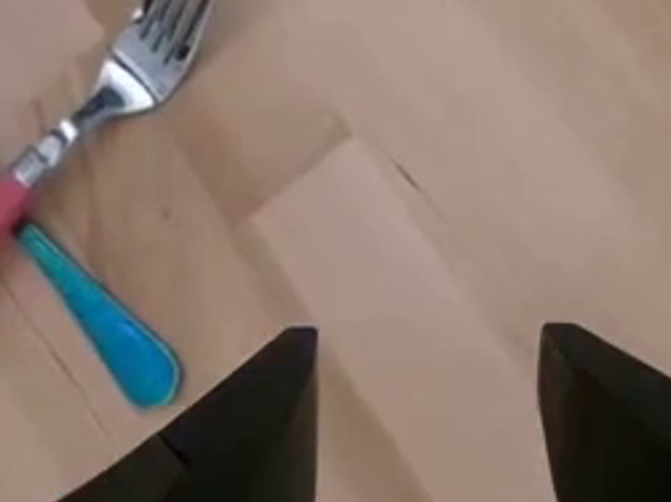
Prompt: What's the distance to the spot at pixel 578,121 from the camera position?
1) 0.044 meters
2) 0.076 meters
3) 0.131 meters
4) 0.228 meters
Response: 4

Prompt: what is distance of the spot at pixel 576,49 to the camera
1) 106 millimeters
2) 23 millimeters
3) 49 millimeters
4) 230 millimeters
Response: 4

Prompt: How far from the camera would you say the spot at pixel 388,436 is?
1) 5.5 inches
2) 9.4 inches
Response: 2

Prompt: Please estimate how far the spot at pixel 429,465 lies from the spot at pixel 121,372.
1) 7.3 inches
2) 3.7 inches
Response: 2

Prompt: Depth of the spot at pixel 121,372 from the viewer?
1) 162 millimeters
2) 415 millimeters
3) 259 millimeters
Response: 3

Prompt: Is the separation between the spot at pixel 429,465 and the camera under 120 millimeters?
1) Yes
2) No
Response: 2

